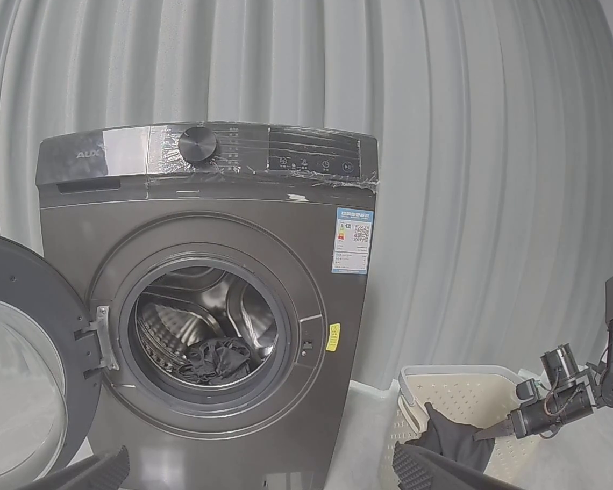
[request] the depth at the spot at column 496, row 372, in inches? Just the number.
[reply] 27.7
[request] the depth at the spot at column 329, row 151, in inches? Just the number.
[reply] 18.4
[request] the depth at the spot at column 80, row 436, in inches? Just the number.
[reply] 12.5
